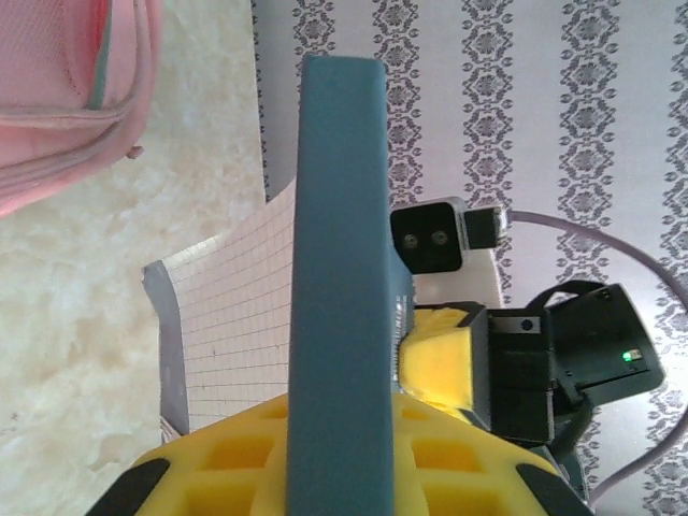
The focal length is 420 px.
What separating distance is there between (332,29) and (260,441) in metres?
0.728

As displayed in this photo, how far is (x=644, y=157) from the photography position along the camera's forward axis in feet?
1.919

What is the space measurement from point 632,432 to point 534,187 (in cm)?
41.1

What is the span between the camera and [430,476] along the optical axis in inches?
2.38

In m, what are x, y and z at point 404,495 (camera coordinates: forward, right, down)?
(0.056, 0.009, 0.031)

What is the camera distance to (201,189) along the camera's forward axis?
1.660 feet

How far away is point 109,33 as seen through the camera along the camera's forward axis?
21.5cm

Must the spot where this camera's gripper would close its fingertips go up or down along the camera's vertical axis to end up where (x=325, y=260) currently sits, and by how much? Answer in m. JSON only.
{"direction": "up", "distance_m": 0.034}

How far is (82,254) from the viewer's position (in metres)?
0.342

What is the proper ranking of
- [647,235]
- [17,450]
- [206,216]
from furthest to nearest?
[647,235] > [206,216] > [17,450]

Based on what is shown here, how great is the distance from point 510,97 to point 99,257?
1.904 feet

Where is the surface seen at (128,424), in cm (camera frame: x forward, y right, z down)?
(38.7, -19.2, 15.0)

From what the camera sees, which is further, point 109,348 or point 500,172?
point 500,172

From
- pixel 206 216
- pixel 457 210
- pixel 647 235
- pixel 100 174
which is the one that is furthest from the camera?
pixel 647 235

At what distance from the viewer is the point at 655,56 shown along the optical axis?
1.847 ft

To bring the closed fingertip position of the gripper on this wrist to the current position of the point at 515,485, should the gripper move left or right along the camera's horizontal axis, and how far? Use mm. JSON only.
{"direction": "right", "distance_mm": 24}

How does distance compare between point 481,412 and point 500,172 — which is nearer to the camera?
point 481,412

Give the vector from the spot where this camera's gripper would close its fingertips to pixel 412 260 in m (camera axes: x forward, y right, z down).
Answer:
(0.162, 0.045, -0.035)

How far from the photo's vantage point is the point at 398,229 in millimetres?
255

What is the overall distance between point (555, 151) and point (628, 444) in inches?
18.55

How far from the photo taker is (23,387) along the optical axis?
0.294 metres

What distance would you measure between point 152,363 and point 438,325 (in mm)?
330

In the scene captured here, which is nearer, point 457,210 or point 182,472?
point 182,472

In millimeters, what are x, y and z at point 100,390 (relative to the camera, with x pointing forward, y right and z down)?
(358, -202, 110)

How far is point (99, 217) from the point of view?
1.180 ft

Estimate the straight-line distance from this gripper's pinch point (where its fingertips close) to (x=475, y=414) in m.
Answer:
0.109

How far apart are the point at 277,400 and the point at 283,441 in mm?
17
